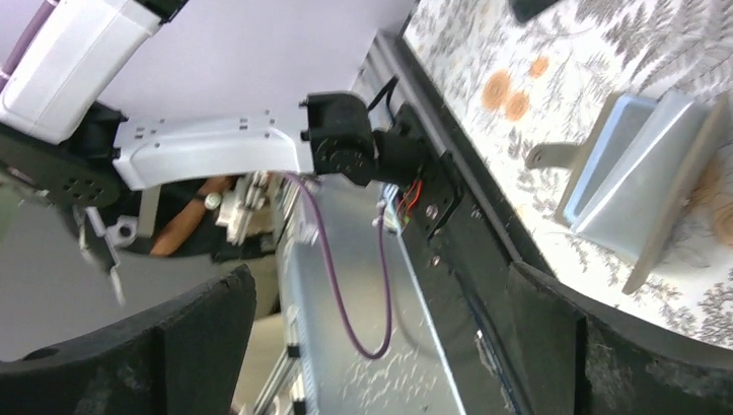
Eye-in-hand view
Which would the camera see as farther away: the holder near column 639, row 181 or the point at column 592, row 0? The point at column 592, row 0.
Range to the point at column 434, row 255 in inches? 19 inches.
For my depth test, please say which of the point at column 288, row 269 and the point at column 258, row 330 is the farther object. The point at column 258, row 330.
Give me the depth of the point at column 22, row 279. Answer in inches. 79 inches.
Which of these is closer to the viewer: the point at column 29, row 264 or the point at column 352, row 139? The point at column 352, row 139.
